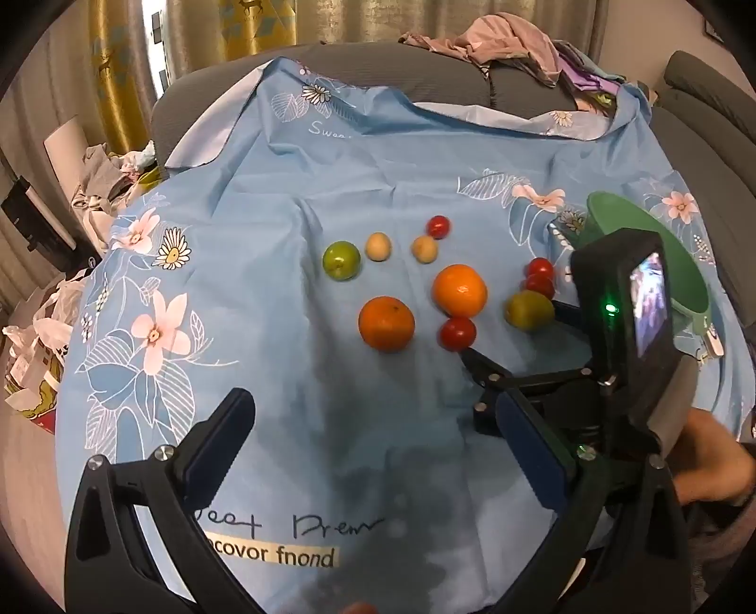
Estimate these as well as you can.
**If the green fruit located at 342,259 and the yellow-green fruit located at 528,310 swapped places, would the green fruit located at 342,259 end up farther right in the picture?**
yes

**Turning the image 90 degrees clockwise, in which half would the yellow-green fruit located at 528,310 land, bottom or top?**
bottom

